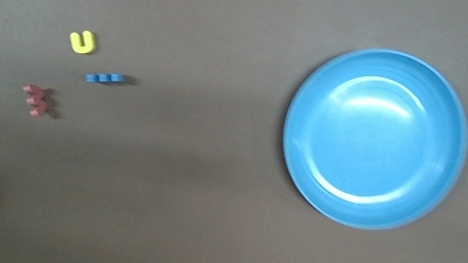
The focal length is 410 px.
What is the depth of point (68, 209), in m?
0.487
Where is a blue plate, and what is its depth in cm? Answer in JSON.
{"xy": [376, 128], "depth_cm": 46.3}
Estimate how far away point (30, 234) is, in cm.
49.1
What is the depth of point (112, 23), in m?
0.459
